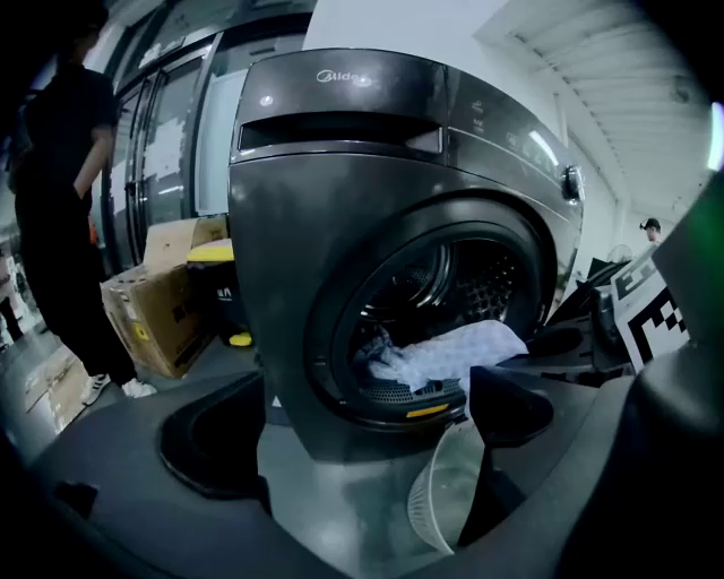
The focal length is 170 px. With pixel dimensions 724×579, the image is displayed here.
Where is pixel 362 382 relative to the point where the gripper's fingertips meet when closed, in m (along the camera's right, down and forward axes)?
(-0.014, 0.139, 0.214)

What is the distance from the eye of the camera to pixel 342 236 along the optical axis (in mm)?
149

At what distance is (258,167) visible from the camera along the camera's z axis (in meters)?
0.12

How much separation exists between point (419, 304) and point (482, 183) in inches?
24.61

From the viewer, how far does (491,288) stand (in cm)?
47.4

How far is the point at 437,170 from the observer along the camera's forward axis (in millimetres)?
130

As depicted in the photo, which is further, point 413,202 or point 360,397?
point 360,397

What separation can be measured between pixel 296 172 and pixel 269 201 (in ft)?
0.12

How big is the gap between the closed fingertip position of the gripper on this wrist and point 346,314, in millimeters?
95

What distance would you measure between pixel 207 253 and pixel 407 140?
0.81 metres

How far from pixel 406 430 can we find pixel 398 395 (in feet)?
0.33

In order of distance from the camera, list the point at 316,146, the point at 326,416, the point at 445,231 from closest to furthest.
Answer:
the point at 316,146
the point at 445,231
the point at 326,416

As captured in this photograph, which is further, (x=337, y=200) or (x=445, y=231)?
(x=445, y=231)

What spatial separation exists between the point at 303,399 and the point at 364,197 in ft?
0.97

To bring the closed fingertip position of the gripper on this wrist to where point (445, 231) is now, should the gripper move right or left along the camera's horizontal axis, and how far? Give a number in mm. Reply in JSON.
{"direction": "right", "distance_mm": 78}

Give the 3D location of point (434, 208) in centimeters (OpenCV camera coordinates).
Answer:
(6.9, -8.0, 15.5)

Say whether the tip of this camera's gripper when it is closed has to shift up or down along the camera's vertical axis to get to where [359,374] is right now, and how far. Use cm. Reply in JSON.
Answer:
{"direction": "down", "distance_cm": 13.0}

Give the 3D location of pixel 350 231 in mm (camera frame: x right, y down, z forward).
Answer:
(-14, -51, 147)

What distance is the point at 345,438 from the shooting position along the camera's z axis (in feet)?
1.02

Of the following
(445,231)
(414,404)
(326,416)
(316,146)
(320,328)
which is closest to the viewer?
(316,146)

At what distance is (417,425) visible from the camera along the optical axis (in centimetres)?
32.5

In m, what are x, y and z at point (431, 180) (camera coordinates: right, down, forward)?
(0.059, -0.098, 0.133)

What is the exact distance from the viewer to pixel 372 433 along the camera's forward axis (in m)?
0.31

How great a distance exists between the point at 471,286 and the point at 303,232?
0.61 meters

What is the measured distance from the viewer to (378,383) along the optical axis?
1.081 feet

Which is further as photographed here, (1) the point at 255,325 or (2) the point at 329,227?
(1) the point at 255,325

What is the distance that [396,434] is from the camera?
31.9cm
